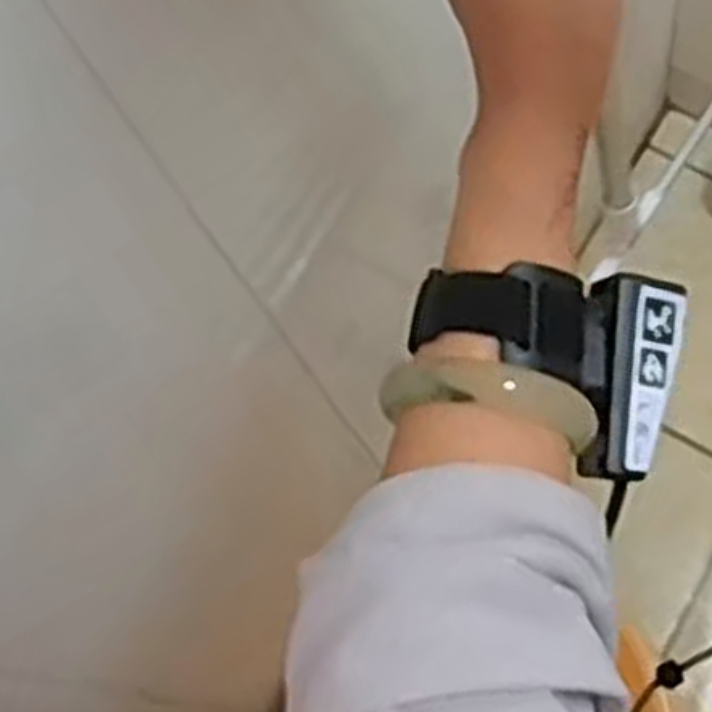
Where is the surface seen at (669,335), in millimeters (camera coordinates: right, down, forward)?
(108, -7, 440)

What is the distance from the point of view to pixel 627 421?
0.435 m

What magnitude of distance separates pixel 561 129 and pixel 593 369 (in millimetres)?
80

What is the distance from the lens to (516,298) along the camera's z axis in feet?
1.313

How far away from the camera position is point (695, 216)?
156.3 cm

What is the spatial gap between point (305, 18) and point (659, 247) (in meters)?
0.913

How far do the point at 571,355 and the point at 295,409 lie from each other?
544 millimetres

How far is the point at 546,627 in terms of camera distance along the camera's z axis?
0.354m

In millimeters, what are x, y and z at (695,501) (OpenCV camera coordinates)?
(387, 166, 1474)

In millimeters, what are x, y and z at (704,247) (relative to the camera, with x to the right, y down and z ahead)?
(429, -132, 1560)

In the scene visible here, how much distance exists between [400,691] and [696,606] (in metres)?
1.168

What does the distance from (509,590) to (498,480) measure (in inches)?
1.24

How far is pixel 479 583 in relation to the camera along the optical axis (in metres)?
0.351

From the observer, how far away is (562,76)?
41.4cm

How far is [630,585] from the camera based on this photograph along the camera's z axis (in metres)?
1.423

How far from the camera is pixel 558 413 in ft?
1.322

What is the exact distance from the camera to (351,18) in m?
0.756

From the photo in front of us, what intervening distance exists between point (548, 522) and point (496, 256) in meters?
0.088
